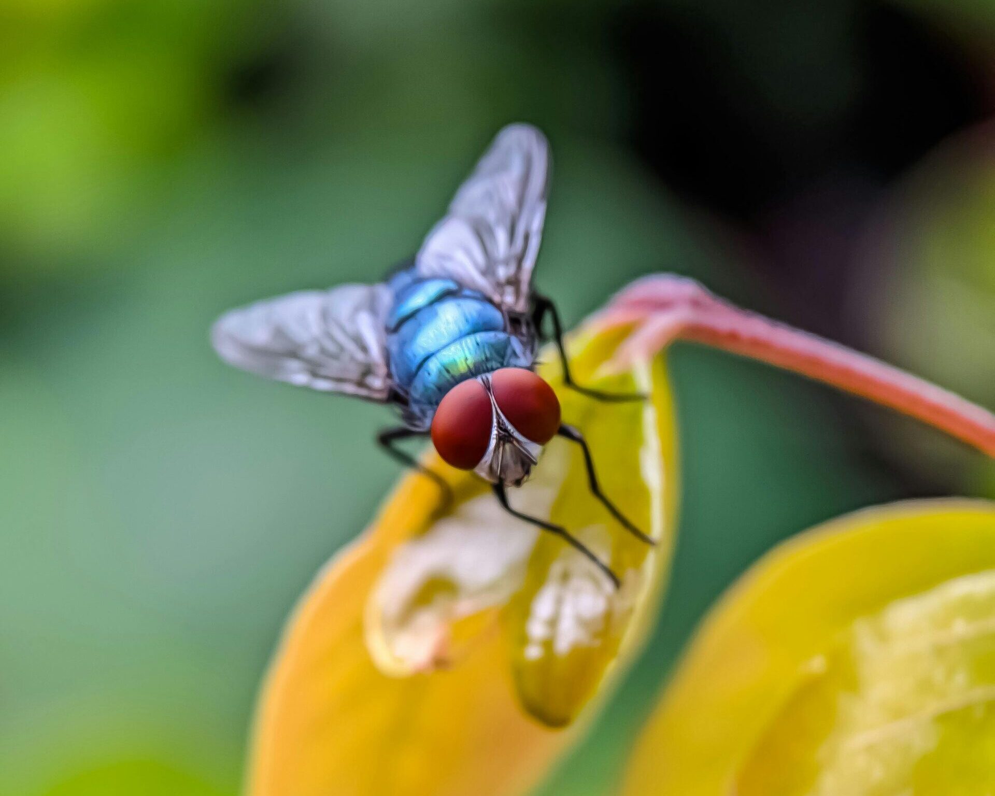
width check, the large fly at x=443, y=336 vs 2.6cm: is it wider
(yes/no)

no

